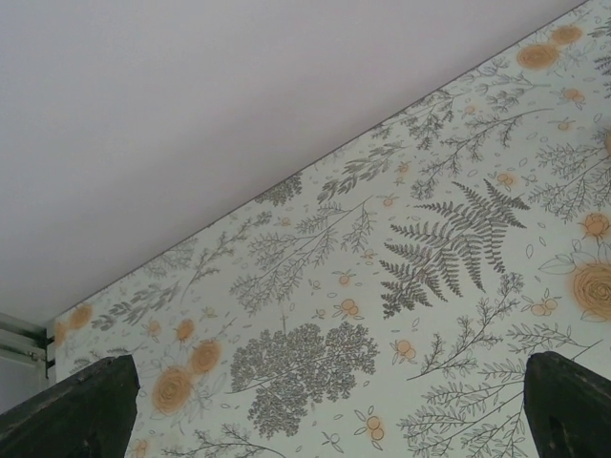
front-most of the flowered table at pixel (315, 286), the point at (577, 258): the point at (577, 258)
